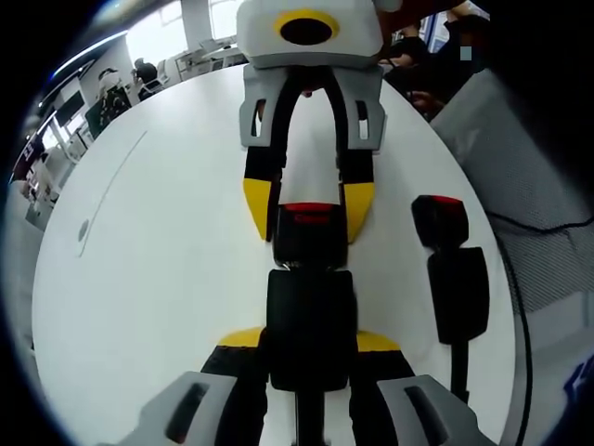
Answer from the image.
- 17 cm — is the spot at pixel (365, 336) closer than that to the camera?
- Yes
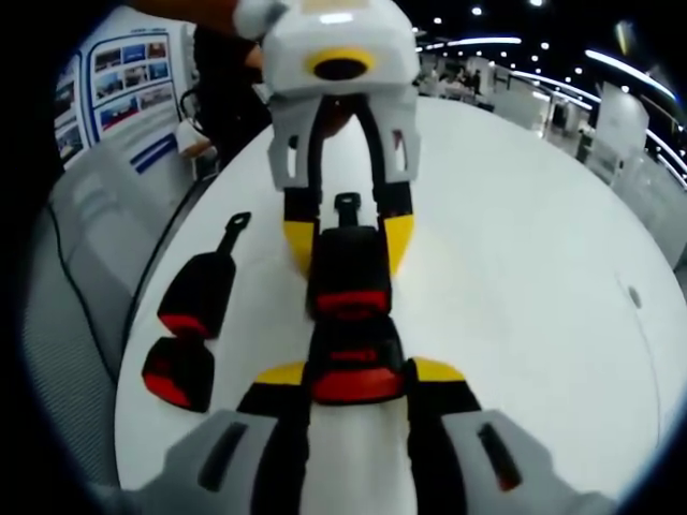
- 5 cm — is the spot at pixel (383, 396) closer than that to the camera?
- No
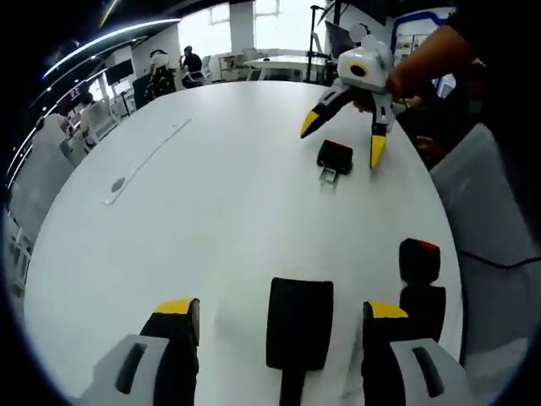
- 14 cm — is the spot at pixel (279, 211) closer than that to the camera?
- No
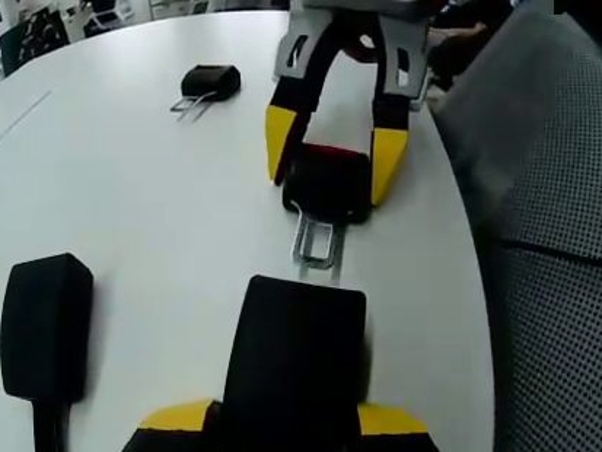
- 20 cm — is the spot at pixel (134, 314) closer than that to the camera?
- Yes
